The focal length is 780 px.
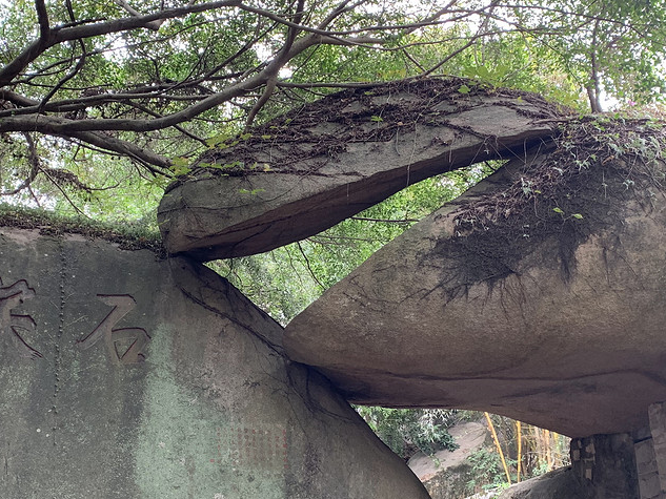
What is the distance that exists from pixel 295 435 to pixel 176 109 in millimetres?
2742

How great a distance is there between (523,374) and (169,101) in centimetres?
346

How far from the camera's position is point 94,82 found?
19.3ft

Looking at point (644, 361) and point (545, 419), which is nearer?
point (644, 361)

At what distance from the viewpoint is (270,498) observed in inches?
213

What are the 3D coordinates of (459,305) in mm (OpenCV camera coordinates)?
(894, 402, 5600)

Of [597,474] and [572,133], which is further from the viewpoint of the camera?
[597,474]

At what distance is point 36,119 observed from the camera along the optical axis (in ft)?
14.6

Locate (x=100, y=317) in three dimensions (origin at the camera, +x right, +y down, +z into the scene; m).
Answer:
(-1.65, 0.48, 5.40)

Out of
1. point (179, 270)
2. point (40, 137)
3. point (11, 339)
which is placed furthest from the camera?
point (40, 137)

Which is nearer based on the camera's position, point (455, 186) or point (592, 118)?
point (592, 118)

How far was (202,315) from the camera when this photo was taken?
19.1ft

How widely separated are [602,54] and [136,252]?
3953 millimetres

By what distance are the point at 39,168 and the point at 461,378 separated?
376cm

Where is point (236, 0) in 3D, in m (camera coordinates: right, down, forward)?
(-0.53, -1.34, 4.29)

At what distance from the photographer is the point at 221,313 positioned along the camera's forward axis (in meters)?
5.91

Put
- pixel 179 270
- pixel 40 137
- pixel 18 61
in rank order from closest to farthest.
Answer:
pixel 18 61 < pixel 179 270 < pixel 40 137

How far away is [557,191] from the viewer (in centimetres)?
557

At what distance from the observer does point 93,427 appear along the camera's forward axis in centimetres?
497

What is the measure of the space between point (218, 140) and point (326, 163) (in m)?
0.80

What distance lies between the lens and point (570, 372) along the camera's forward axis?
620 centimetres

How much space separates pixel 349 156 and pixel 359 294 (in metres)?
1.02

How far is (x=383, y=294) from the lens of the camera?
5.60 meters
